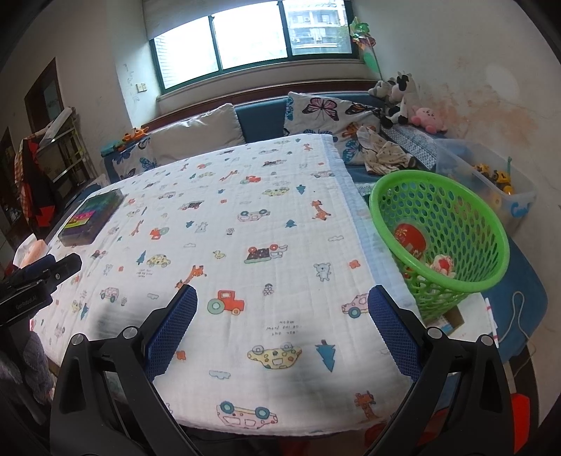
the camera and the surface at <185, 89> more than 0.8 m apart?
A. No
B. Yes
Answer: B
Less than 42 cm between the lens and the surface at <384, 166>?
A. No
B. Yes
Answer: A
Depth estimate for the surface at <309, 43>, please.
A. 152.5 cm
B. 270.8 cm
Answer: A
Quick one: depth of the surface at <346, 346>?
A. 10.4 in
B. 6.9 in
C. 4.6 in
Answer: B
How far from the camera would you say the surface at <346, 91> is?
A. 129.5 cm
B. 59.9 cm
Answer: A
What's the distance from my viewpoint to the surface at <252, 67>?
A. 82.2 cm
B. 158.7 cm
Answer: B
